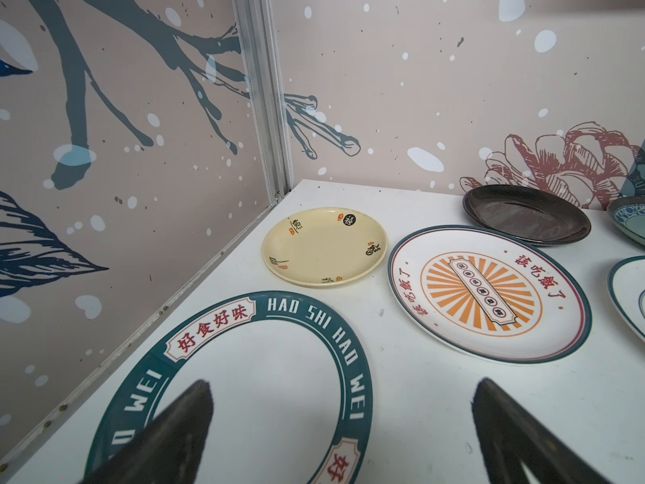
Query: Need depth of the spot at <287, 241> from the camera.
Result: 356 mm.
Query: Need depth of the spot at <245, 357> from the camera.
Result: 232 mm.
Query: Need depth of the spot at <579, 265> from the camera.
Result: 290 mm.
Query: Need depth of the spot at <363, 296> from the camera.
Result: 280 mm.
Query: Need depth of the spot at <542, 277> from the camera.
Result: 267 mm.
Query: Need depth of the spot at <457, 25> from the camera.
Result: 346 mm.
Query: From where this photo was taken, how far away is the spot at <555, 101>?
Result: 348 mm.
